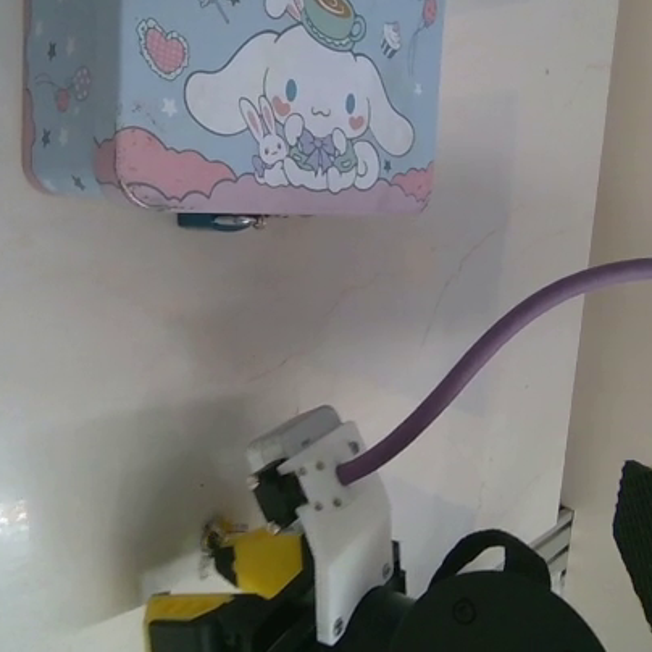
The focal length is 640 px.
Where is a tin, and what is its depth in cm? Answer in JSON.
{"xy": [233, 57], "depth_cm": 21.7}
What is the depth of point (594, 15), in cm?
62.4
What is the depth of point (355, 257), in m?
0.39
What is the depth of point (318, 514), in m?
0.24
